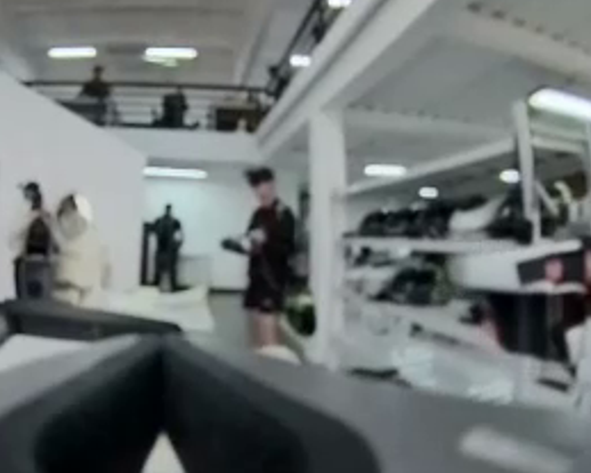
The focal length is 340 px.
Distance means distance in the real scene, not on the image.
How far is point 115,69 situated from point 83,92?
10.273ft

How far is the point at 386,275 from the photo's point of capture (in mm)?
2675

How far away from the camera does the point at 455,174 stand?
6.919 feet

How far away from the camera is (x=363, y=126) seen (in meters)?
3.97

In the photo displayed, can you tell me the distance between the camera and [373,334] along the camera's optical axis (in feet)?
10.66

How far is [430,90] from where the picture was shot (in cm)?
360.6

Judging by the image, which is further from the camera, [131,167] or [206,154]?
[206,154]

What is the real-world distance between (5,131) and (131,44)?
503.6 centimetres

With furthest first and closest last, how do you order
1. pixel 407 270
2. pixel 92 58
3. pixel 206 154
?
pixel 92 58, pixel 206 154, pixel 407 270

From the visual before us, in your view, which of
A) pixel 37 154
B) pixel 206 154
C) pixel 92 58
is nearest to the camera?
pixel 37 154

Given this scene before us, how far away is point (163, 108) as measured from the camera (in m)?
5.27

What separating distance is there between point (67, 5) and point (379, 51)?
6.70 metres

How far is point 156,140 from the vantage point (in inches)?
190.01

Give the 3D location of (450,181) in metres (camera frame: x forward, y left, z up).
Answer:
(2.404, -1.050, 0.332)

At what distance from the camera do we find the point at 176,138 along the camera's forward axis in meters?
4.96

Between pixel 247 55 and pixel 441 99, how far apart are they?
14.931 feet

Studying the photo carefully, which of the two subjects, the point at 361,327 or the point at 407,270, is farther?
the point at 361,327

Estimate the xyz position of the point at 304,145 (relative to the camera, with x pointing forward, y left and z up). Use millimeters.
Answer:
(4794, -162, 1238)

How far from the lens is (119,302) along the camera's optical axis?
1.74m

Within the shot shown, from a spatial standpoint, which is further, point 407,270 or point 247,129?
point 247,129

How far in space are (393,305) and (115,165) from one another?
10.308 ft

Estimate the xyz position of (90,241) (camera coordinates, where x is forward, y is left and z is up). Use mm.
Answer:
(3221, 2127, -117)

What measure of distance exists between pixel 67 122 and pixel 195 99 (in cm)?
283.4
